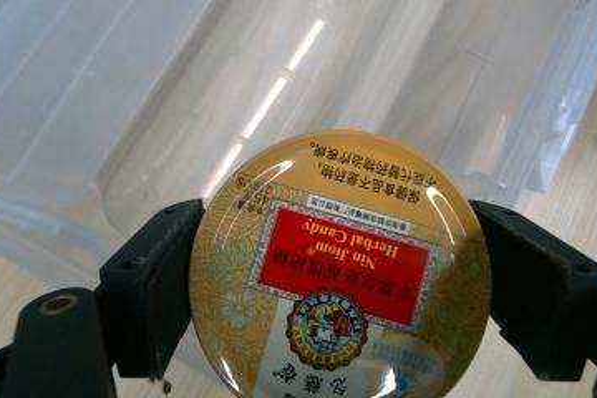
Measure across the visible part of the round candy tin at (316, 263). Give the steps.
Physical size: about 6.7 cm
Opposite edges: (191, 265), (488, 262)
Apparent size = sqrt((488 - 191)^2 + (265 - 262)^2) = 297 px
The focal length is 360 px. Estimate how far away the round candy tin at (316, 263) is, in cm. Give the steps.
Depth = focal length * physical size / apparent size = 360 * 6.7 / 297 = 8.1 cm
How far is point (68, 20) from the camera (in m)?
0.24
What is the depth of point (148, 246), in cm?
7.3
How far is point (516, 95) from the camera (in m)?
0.24
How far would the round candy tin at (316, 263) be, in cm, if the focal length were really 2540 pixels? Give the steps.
Depth = focal length * physical size / apparent size = 2540 * 6.7 / 297 = 57.3 cm
